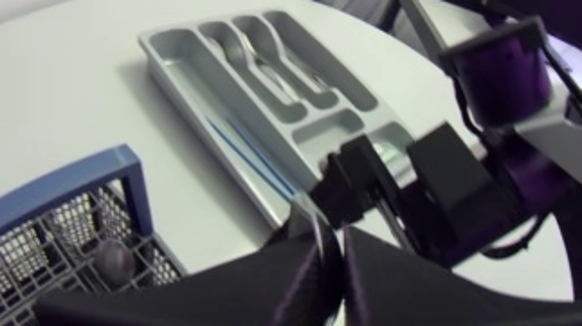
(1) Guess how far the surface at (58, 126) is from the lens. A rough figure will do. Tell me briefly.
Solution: The surface at (58, 126) appears at a camera distance of 0.46 metres.
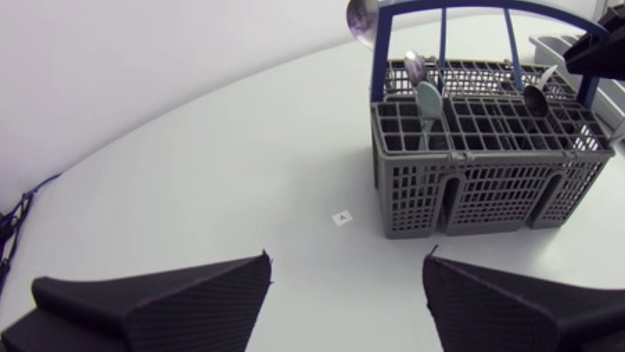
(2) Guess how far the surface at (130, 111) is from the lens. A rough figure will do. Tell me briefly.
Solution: The surface at (130, 111) appears at a camera distance of 0.52 metres.
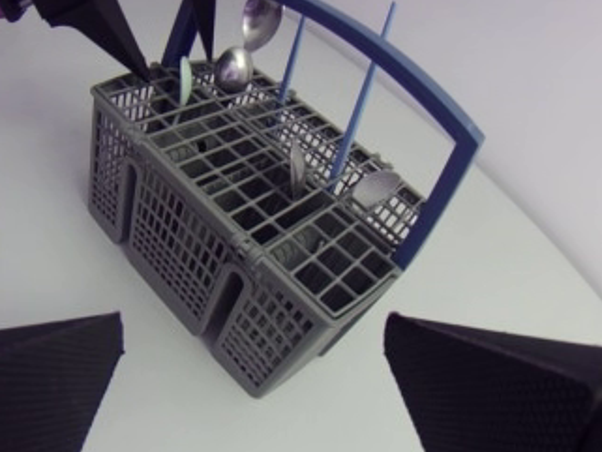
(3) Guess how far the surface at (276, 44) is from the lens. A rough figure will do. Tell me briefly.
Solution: The surface at (276, 44) appears at a camera distance of 0.72 metres.
